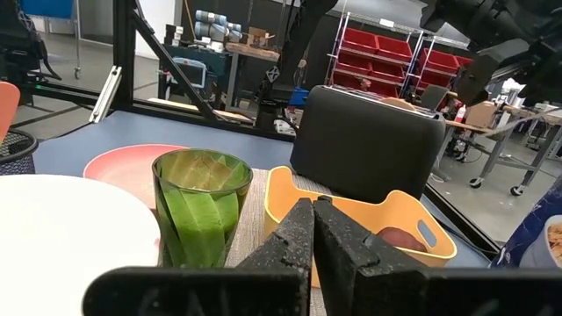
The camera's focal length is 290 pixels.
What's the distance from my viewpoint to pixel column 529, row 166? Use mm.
~3208 mm

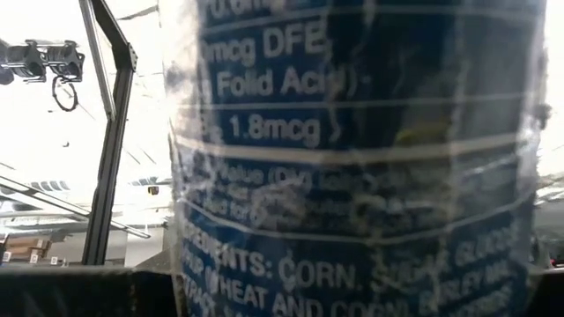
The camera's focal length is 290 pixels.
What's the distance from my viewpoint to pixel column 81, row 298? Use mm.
~35 mm

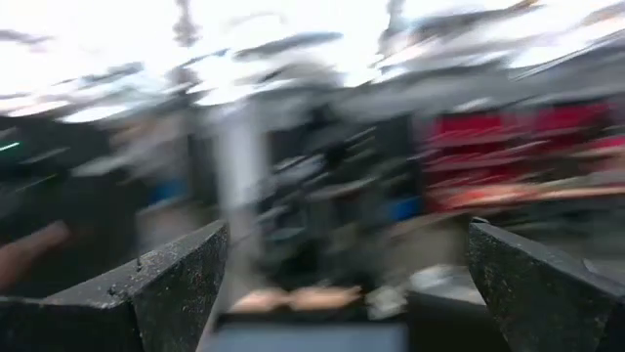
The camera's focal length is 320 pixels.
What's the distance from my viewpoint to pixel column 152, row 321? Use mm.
~65 mm

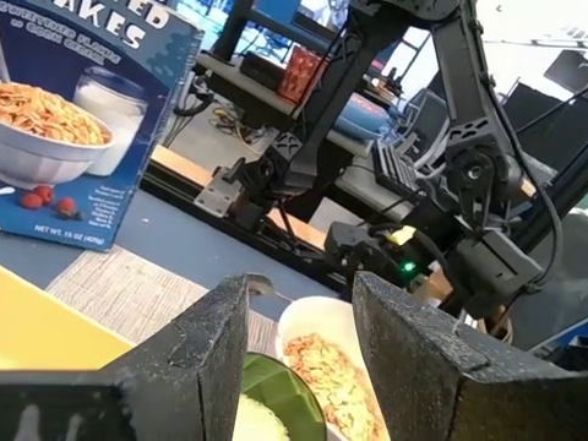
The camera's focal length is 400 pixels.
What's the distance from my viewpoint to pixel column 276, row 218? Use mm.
~698 mm

